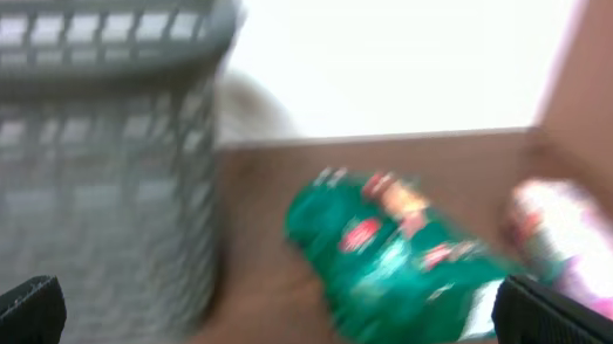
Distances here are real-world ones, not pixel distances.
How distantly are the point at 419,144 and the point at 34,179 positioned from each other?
1.963 feet

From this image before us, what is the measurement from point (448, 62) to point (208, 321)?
1.808 ft

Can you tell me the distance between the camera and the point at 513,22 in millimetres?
629

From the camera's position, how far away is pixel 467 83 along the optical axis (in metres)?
0.679

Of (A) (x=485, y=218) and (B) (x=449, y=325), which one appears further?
(A) (x=485, y=218)

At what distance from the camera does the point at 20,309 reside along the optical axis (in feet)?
0.244

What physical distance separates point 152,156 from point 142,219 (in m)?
0.047

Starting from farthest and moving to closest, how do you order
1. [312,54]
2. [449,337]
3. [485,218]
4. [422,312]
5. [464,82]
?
[464,82]
[312,54]
[485,218]
[449,337]
[422,312]

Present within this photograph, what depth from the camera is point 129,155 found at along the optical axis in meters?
0.201

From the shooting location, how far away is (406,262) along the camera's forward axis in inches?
12.19

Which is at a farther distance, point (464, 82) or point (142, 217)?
point (464, 82)

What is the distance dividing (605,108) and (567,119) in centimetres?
7.0

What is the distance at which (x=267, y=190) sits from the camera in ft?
1.815

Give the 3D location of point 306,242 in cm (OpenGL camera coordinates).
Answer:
(-0.1, -7.6, -40.8)

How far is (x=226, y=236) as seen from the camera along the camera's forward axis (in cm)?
46.7

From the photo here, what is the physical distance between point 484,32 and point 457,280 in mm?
482

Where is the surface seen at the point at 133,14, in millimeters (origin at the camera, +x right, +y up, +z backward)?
(-182, 166, -387)

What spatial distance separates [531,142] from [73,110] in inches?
28.70

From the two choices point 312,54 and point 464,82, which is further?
point 464,82

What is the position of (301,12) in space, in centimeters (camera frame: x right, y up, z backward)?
(-0.8, 24.1, -57.1)

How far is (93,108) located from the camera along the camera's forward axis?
178 mm

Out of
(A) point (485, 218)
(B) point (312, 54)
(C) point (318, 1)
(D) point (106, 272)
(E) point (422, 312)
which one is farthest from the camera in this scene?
(B) point (312, 54)

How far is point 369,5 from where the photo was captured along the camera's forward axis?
0.580m
